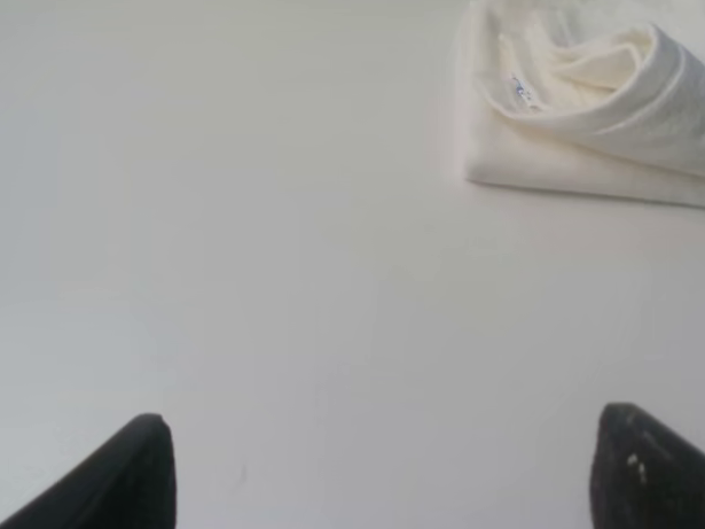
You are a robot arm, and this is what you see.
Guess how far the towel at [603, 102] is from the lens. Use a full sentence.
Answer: Along the camera's viewing axis, the towel at [603, 102] is 38.7 centimeters out.
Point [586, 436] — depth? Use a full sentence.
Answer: Measured from the camera, point [586, 436] is 38.2 centimeters away.
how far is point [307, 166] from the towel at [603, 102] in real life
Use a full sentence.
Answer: A straight line from the towel at [603, 102] to point [307, 166] would be 19.6 centimeters long.
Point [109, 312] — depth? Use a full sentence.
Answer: The depth of point [109, 312] is 43.8 centimeters.
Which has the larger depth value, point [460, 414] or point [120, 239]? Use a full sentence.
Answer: Of point [460, 414] and point [120, 239], the one sitting further away is point [120, 239].
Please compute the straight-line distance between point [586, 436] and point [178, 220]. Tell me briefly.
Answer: Straight-line distance, point [586, 436] to point [178, 220]: 28.6 centimeters.
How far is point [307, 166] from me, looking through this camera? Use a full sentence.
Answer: From the viewpoint of this photo, point [307, 166] is 48.4 centimeters away.
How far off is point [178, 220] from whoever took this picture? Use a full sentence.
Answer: Looking through the camera, point [178, 220] is about 46.9 centimeters away.
